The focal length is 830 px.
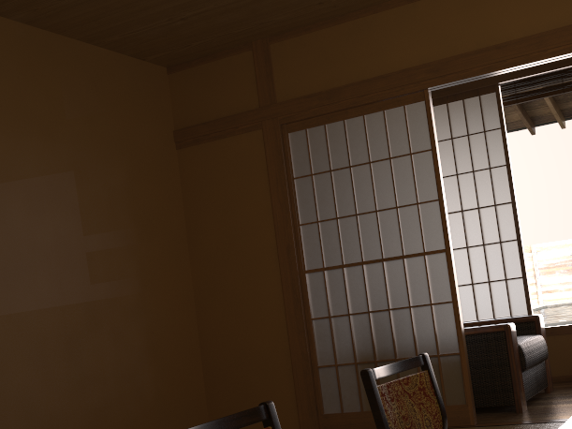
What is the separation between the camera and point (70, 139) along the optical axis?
481 centimetres

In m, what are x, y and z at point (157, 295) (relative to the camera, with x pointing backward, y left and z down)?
(-5.22, 0.79, 0.51)

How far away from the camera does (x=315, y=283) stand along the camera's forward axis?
8.88 metres

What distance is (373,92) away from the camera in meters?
4.92

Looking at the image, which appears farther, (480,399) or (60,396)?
(480,399)

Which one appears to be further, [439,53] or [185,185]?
[185,185]

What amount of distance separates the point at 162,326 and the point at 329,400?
348cm

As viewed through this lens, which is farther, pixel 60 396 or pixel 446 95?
pixel 446 95

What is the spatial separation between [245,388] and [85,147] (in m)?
1.79

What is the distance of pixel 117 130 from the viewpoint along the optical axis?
17.0 feet

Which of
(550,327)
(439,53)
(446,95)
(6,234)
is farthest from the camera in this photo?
(446,95)

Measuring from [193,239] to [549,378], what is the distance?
2556 mm

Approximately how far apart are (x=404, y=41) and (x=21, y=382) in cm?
280

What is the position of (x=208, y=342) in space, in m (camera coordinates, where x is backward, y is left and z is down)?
(-5.47, 0.51, 0.84)

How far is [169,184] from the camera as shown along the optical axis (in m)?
5.52

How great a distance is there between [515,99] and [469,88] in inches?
14.2

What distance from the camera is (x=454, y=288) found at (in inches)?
183

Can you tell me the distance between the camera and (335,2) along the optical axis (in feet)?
15.8

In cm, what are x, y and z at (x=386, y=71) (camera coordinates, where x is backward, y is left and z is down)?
(-490, -59, -84)

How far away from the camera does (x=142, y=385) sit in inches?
195

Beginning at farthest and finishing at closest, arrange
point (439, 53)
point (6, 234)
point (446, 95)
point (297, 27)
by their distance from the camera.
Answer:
point (446, 95), point (297, 27), point (439, 53), point (6, 234)

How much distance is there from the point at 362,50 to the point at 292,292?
154 cm

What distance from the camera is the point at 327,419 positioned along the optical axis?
16.5 feet
